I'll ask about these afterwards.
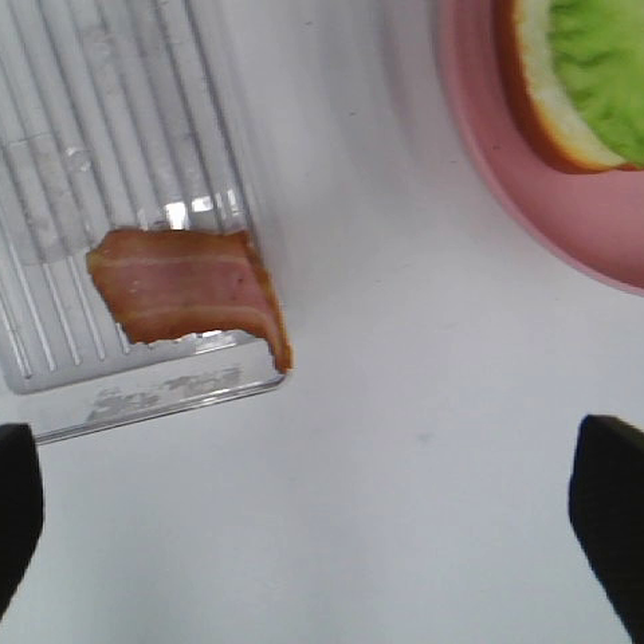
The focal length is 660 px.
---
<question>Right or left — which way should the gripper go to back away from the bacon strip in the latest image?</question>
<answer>right</answer>
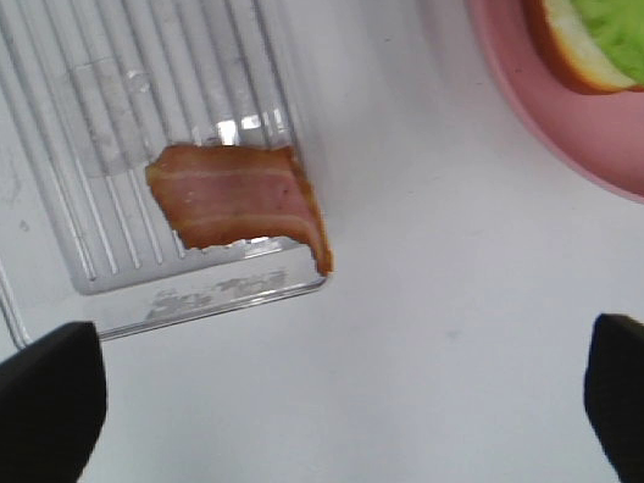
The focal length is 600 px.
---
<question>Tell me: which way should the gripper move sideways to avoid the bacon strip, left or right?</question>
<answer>right</answer>
